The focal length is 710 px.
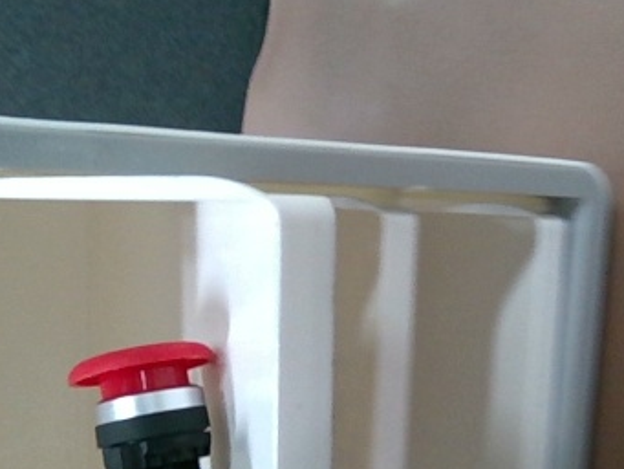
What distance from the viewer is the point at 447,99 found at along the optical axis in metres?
0.366

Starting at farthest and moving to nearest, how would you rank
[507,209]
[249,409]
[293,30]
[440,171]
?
[293,30] → [507,209] → [440,171] → [249,409]

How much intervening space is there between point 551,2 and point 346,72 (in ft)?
0.630

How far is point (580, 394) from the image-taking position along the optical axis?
0.845 ft

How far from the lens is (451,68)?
364mm

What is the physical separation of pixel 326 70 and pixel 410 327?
1.003ft

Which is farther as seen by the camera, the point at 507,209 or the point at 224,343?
the point at 507,209

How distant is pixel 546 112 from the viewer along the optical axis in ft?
0.977

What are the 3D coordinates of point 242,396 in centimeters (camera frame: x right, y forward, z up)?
(-1.5, 15.2, -3.5)

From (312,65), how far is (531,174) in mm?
313

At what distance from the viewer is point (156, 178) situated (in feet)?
0.580

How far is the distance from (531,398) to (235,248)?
6.04 inches

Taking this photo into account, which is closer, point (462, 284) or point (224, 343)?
point (224, 343)

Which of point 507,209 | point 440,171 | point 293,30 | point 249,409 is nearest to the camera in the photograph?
point 249,409

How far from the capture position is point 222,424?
0.165 metres

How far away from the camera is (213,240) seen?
0.183m

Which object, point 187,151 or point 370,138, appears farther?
point 370,138

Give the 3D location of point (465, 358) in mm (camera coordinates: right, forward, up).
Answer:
(60, 272, -48)

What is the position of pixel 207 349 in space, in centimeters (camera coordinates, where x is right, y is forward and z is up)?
(-2.5, 17.1, -2.8)

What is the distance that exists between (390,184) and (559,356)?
0.099 metres

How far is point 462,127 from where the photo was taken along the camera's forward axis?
0.353 metres

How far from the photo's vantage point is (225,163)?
0.642ft

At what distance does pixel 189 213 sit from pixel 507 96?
0.180 metres
